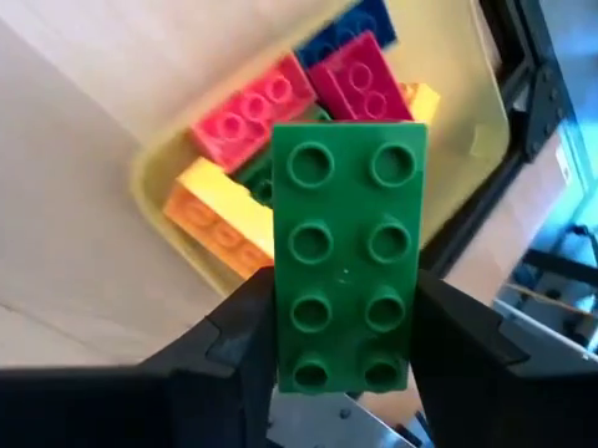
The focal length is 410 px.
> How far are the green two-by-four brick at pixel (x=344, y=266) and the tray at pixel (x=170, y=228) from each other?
15.0 cm or so.
